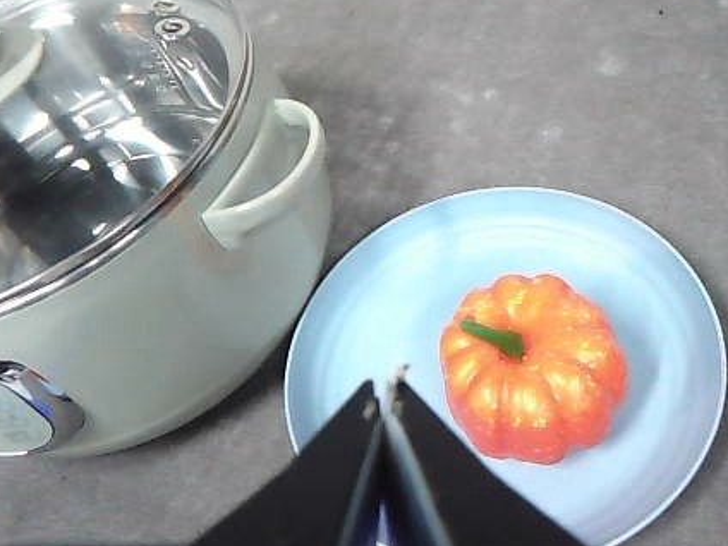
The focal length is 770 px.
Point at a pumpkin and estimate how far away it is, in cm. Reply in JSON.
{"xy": [536, 364], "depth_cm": 31.2}
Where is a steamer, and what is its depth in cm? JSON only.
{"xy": [148, 304], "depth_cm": 32.2}
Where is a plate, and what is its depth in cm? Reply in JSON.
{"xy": [663, 339], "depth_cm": 35.9}
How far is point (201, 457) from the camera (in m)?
0.391
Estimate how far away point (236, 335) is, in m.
0.361
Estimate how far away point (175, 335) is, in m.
0.338
